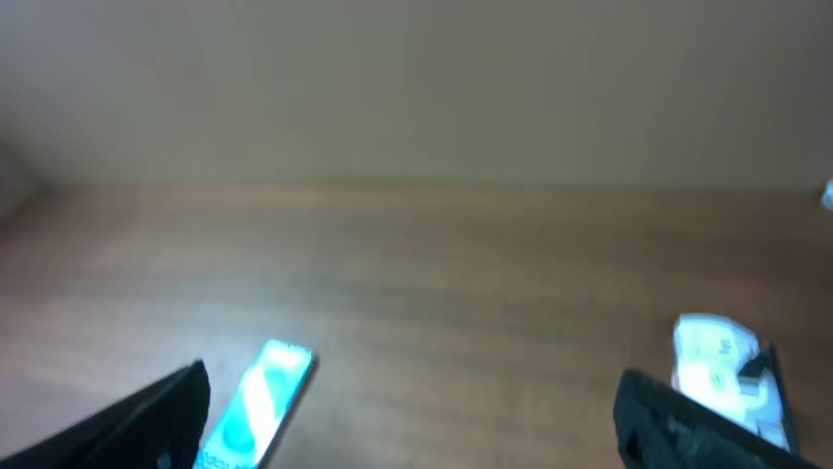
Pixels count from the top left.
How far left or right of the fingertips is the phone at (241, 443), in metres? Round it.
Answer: left by 0.18 m
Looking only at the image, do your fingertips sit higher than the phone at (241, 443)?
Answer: yes
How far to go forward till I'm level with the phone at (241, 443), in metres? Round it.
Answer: 0.23 m
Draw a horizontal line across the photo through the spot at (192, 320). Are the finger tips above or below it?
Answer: below
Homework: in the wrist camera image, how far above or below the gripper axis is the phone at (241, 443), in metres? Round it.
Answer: down by 0.30 m
